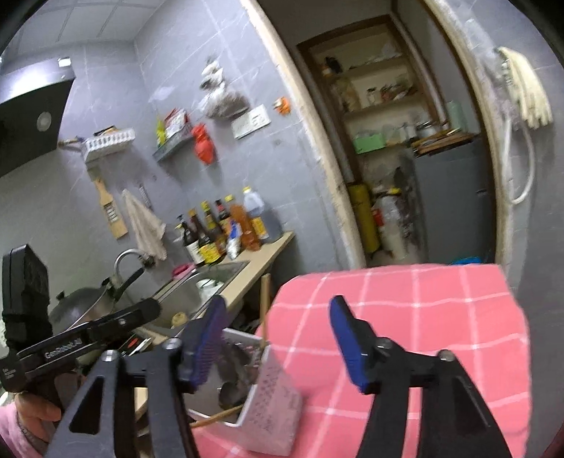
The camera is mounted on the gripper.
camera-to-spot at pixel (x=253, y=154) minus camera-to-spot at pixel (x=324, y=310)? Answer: About 48.6 cm
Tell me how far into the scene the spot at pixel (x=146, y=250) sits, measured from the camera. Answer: About 81.9 cm
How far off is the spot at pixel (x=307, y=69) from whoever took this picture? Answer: About 161.1 cm
